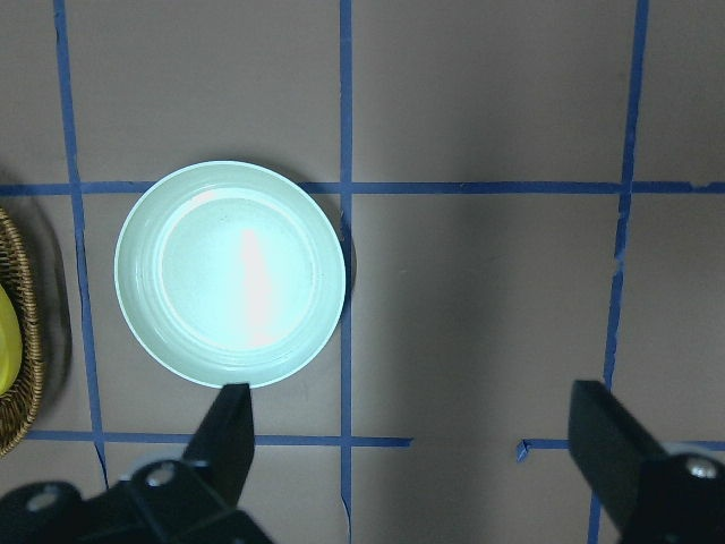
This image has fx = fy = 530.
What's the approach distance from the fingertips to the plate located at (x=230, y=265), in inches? 12.1 in
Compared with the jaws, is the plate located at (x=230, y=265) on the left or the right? left
